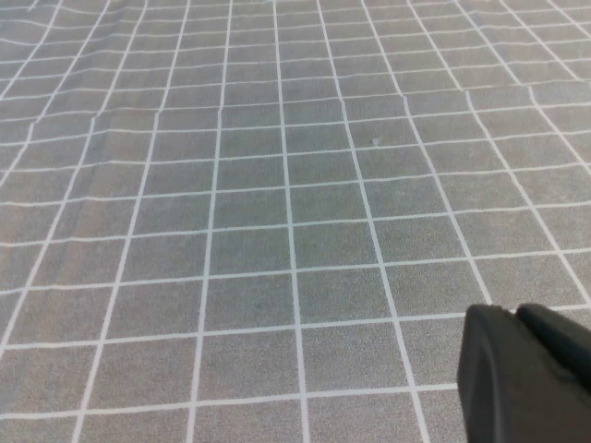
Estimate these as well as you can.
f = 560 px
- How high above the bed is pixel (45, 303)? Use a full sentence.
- Pixel (45, 303) is 0.0 cm above the bed.
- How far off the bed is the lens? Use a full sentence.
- The camera is 21.6 cm above the bed.
